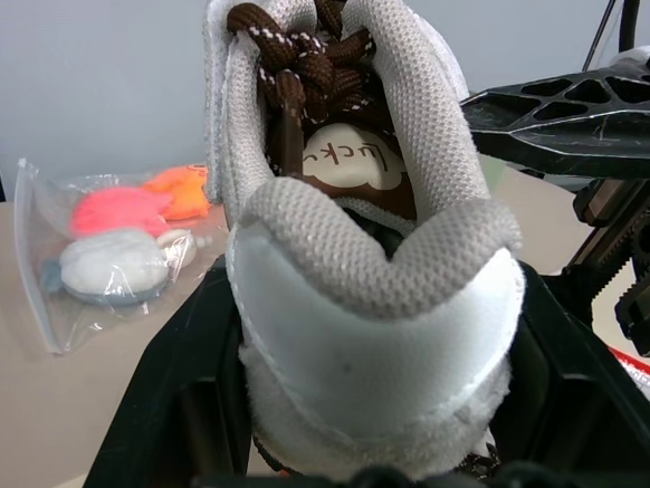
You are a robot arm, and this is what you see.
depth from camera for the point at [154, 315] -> 0.37 meters.
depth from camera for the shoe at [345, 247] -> 0.06 meters.
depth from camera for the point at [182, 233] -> 0.40 meters.
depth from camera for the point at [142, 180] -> 0.51 meters.
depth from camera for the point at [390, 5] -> 0.09 meters.
